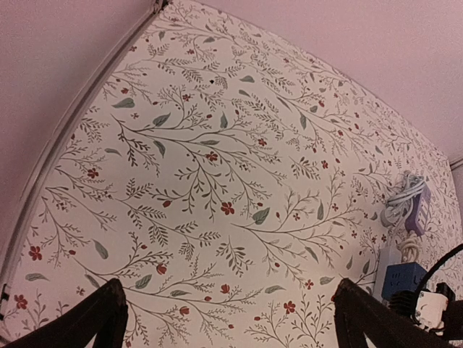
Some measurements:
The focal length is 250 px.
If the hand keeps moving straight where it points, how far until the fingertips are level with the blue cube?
14.3 centimetres
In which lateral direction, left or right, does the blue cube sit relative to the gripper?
right
